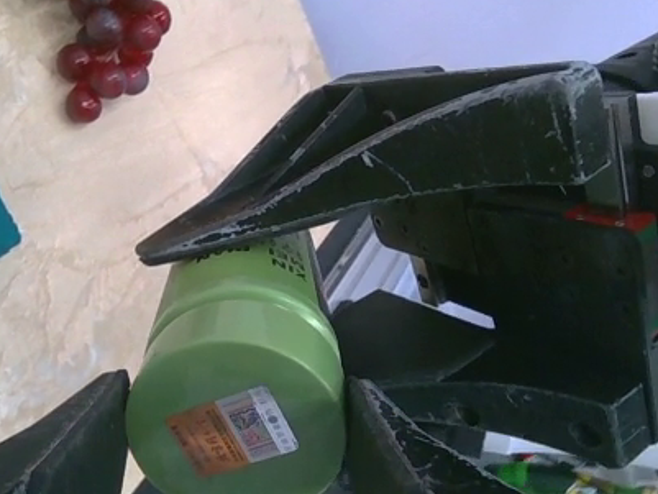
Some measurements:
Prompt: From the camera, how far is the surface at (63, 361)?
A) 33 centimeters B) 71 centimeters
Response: A) 33 centimeters

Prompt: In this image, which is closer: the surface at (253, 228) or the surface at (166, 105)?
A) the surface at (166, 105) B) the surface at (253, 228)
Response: B) the surface at (253, 228)

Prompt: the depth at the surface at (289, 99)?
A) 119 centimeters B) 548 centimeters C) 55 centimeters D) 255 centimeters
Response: C) 55 centimeters

